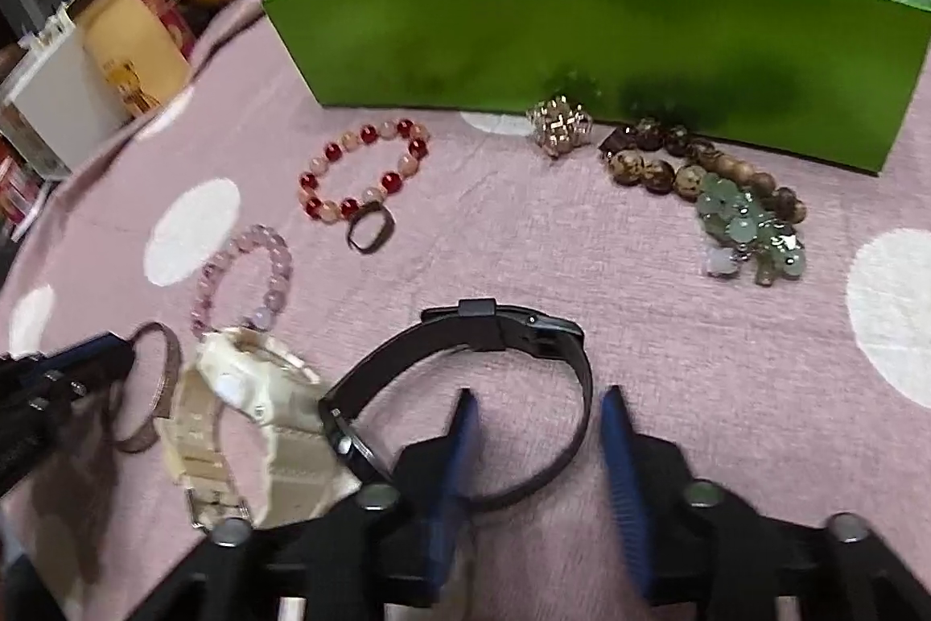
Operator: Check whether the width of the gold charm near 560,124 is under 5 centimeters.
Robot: Yes
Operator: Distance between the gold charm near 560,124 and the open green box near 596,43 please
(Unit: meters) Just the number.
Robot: 0.034
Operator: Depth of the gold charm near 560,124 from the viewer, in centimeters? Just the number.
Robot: 17.9
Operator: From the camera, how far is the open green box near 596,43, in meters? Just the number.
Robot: 0.161
